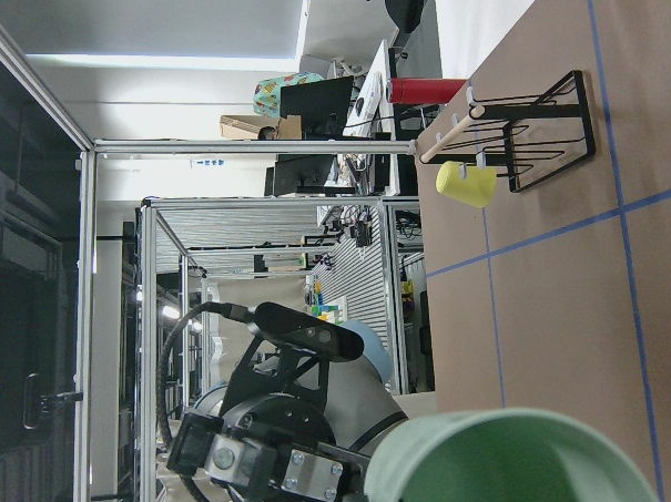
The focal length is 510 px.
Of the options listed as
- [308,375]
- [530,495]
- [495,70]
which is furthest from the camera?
[495,70]

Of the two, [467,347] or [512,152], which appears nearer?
[512,152]

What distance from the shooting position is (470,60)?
3.585 feet

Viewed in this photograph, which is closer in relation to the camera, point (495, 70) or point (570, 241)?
point (570, 241)

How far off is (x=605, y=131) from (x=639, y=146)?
0.182ft

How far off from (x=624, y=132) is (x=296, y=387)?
53.7 cm

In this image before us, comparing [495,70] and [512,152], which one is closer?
[512,152]

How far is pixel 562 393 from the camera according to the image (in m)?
0.752

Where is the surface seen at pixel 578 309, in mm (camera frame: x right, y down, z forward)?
(346, 84, 733)

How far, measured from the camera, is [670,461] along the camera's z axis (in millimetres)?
593

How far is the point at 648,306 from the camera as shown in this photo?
61.5cm

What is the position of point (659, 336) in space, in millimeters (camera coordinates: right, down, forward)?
(381, 100, 605)

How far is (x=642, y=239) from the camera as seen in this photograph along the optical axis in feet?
2.033

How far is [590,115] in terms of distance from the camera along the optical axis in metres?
0.680

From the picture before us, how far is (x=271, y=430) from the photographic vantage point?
30.3 centimetres

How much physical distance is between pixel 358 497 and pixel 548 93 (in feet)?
2.239

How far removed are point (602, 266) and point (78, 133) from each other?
3.435ft

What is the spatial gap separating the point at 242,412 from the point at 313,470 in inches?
2.09

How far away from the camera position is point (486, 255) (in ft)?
3.150

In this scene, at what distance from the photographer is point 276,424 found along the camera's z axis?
0.307m

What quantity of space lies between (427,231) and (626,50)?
2.079ft

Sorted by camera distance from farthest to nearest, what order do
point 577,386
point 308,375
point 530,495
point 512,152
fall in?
point 512,152 > point 577,386 > point 308,375 > point 530,495

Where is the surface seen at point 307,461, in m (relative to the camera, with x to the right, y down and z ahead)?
(-0.016, 0.121, 0.295)
